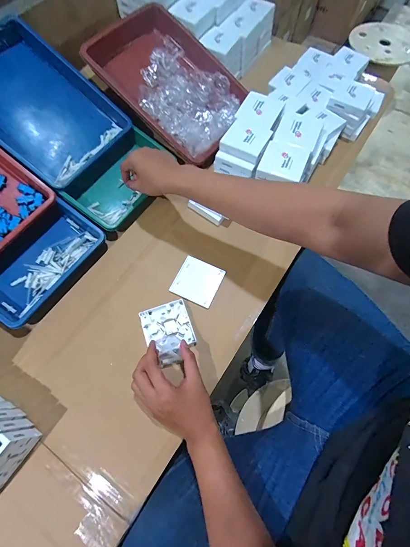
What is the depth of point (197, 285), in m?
0.555
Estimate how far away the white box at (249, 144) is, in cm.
58.0
